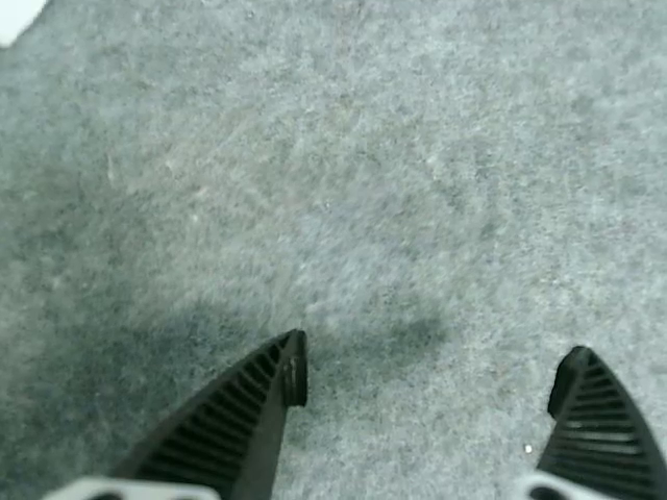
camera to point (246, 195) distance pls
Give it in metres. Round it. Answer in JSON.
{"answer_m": 0.17}

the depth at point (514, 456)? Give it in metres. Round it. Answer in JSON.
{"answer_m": 0.15}

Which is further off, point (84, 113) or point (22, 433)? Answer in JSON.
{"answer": "point (84, 113)"}

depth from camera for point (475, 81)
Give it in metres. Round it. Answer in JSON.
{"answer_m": 0.17}

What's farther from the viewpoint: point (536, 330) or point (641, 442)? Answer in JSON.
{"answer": "point (536, 330)"}

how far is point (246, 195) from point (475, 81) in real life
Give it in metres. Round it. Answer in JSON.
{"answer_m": 0.09}

